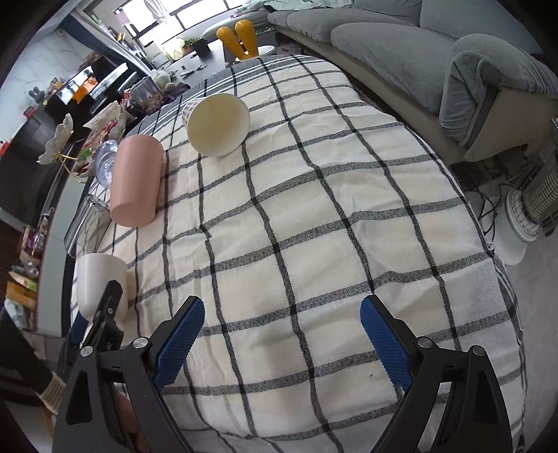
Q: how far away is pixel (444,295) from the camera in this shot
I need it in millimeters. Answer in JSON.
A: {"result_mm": 121}
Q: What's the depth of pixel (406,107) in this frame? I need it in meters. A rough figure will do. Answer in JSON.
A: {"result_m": 0.52}
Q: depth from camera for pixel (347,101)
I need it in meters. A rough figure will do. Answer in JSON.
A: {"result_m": 0.21}
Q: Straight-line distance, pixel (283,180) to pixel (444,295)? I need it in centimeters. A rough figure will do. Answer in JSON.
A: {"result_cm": 17}
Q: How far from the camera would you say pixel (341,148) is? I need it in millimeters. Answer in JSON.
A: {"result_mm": 189}
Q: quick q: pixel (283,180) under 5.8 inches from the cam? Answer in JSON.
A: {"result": false}
